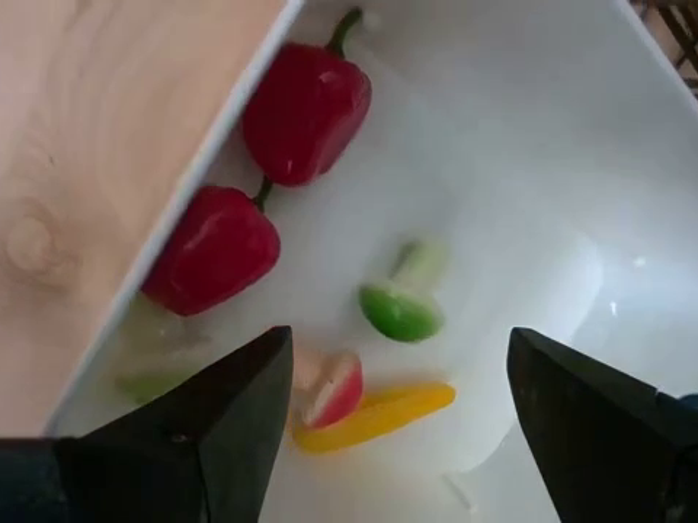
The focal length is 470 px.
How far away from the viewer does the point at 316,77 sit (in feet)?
0.38

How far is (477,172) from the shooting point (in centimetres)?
17.1

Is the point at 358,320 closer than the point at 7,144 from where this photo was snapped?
No

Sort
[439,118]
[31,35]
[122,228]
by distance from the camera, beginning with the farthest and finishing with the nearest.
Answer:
[439,118] > [122,228] > [31,35]

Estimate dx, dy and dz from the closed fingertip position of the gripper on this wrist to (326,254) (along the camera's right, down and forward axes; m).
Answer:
(-0.016, -0.022, 0.049)

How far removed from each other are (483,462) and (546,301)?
83 millimetres

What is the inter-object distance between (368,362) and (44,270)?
0.365ft

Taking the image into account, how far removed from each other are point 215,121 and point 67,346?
0.258 feet

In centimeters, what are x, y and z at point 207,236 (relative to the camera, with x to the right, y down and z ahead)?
(-3.4, -0.6, 11.4)

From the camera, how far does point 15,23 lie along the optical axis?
0.11 metres

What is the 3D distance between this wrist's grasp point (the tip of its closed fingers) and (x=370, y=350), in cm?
7.0

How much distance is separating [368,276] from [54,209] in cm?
9.8

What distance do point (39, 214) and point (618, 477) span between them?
13.8 centimetres

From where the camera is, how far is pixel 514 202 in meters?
0.18

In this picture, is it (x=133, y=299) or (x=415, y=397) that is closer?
(x=133, y=299)

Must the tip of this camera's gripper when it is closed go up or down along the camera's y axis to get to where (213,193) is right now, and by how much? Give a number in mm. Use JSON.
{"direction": "up", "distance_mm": 37}

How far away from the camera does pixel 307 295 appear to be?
161mm

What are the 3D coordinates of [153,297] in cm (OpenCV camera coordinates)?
(-5.0, 0.9, 11.9)

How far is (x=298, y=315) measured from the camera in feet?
0.53

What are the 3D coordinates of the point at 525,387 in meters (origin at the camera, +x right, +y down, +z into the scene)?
(0.031, 0.022, 0.083)

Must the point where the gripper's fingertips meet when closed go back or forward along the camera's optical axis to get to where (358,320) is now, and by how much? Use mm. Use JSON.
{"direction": "forward", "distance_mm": 63}

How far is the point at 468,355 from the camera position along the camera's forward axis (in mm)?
198

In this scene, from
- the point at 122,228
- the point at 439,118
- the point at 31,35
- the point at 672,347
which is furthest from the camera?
the point at 672,347

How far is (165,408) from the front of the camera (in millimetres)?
65

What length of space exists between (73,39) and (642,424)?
14.0 centimetres

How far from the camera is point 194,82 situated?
0.13m
